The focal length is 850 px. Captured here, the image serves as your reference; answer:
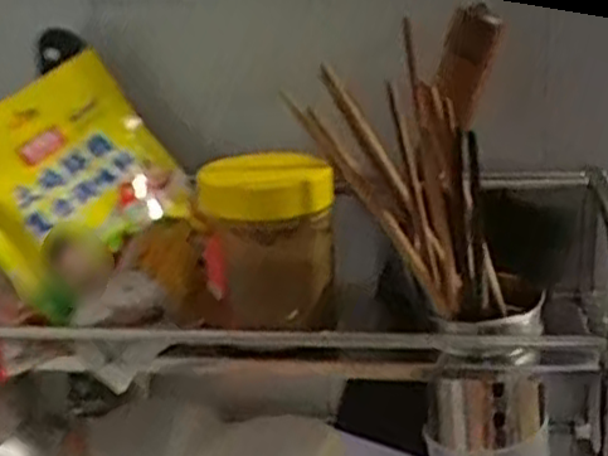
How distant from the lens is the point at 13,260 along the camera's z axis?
0.503 m

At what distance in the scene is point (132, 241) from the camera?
0.531 metres

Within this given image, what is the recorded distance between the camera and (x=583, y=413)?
59.8 cm

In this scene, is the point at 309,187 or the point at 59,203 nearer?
the point at 309,187

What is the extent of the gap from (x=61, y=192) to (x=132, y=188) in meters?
0.045

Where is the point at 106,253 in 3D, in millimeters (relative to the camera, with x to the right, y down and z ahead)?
(-118, 15, 512)

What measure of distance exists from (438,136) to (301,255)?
0.372 ft

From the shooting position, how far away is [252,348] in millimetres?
501

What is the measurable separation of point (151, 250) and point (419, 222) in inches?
6.64

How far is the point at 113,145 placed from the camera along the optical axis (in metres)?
0.544

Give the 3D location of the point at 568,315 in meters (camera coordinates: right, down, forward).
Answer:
(0.174, 0.057, 0.557)

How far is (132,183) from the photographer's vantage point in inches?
21.55

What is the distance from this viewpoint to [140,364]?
0.517 meters

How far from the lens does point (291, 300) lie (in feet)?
1.662

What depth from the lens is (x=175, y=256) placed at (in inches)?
20.67

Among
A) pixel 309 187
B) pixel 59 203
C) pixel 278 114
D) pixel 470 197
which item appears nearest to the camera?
pixel 470 197

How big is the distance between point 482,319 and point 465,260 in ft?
0.155

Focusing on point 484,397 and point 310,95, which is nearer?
point 484,397

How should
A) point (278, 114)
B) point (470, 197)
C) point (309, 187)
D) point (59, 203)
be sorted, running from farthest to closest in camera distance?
point (278, 114) → point (59, 203) → point (309, 187) → point (470, 197)

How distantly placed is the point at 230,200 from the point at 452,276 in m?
0.133

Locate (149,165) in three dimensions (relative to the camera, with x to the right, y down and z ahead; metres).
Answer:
(-0.102, -0.041, 0.564)

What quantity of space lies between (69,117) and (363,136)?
0.194 meters

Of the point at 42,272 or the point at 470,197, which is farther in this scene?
the point at 42,272
